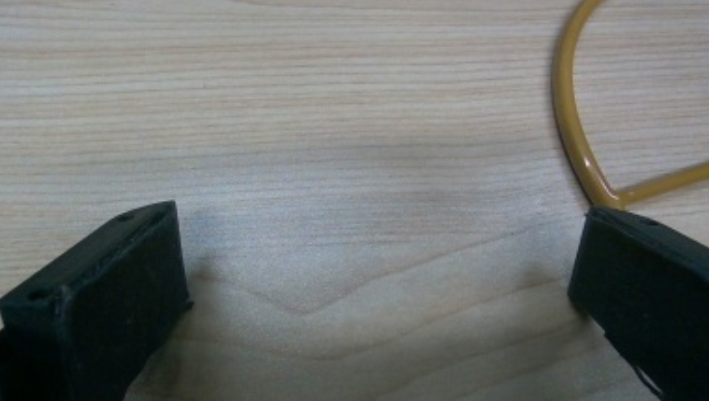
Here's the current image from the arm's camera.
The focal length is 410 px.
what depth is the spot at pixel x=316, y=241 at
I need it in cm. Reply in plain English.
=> Relative to the camera, the spot at pixel x=316, y=241 sits at a depth of 13.5 cm.
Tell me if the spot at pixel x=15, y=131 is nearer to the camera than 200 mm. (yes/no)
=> yes
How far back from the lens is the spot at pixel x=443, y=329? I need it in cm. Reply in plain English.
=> The spot at pixel x=443, y=329 is at a depth of 13.1 cm.
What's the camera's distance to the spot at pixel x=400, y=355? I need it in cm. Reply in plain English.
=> The spot at pixel x=400, y=355 sits 12.7 cm from the camera.
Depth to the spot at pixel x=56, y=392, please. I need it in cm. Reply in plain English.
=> The depth of the spot at pixel x=56, y=392 is 5.9 cm.
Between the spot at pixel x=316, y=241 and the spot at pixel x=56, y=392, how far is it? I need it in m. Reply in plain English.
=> Going straight from the spot at pixel x=56, y=392 to the spot at pixel x=316, y=241 covers 0.084 m.
